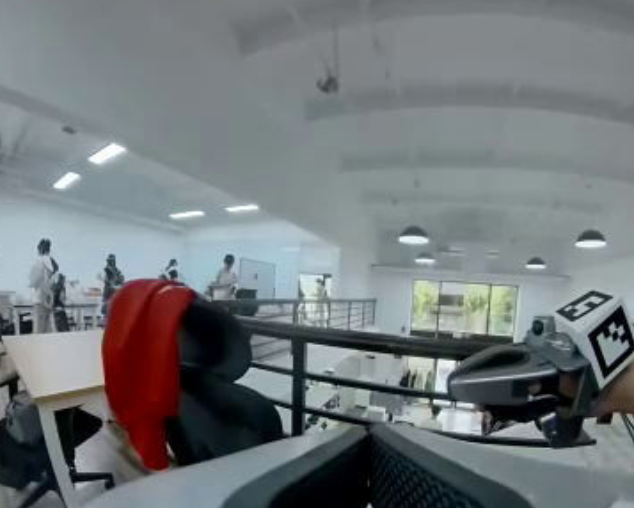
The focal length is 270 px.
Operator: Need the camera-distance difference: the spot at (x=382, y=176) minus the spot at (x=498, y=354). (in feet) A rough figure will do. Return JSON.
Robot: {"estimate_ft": 16}
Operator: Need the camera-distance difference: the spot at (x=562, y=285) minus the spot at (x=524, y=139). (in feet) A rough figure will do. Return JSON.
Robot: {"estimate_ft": 7}
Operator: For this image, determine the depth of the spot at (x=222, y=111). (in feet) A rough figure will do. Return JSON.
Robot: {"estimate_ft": 9}
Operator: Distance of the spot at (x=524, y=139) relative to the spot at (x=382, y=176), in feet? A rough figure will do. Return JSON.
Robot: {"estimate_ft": 8}
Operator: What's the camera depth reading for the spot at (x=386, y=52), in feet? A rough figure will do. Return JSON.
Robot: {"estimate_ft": 9}
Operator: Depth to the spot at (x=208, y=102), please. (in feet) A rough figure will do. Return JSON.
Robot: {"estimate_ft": 8}
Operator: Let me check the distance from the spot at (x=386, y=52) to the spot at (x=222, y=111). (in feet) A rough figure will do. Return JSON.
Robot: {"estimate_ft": 6}
